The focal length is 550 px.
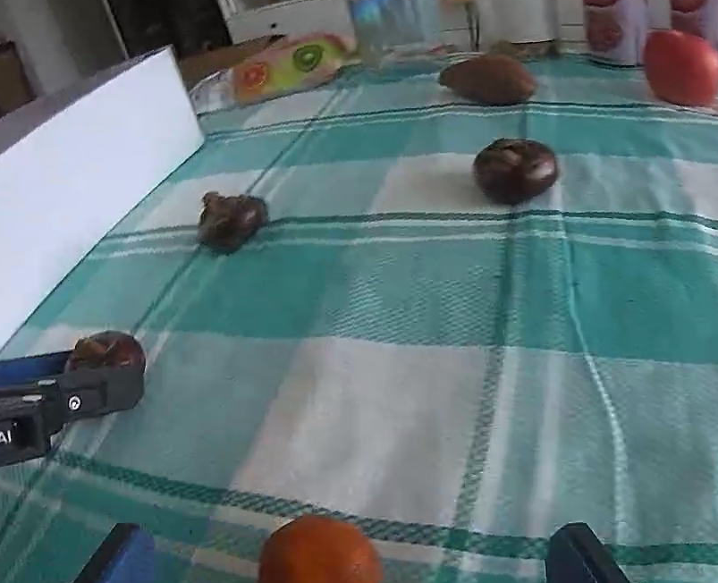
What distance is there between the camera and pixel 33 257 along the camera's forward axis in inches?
12.40

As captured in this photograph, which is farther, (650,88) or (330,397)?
(650,88)

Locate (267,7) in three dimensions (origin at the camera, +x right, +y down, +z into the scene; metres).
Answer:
(-0.485, -1.593, 2.742)

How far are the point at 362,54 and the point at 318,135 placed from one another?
0.173 meters

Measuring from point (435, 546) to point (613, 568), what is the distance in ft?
0.217

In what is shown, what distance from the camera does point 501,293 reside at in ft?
0.731

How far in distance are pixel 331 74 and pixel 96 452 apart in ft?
1.437

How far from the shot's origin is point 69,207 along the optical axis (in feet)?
1.122

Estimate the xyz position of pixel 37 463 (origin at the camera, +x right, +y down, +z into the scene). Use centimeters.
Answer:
(-14.3, 7.1, 20.4)

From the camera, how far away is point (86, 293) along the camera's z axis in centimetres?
31.3

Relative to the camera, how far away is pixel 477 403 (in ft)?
0.587

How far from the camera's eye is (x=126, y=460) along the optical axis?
0.195m

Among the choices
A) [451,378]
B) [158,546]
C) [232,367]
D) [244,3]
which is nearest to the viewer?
[158,546]

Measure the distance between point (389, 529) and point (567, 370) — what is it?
0.084 m

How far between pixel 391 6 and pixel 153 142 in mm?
262

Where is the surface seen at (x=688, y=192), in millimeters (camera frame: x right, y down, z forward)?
(177, -60, 258)

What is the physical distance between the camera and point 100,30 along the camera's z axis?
3699mm

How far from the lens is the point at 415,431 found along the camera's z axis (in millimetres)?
176

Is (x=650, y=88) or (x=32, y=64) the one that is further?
(x=32, y=64)

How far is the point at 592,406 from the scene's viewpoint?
0.168m

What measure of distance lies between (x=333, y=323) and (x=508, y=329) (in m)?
0.072

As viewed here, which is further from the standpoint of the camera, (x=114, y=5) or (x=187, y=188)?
(x=114, y=5)

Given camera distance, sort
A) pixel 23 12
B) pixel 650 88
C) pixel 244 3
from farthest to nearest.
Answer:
pixel 23 12, pixel 244 3, pixel 650 88
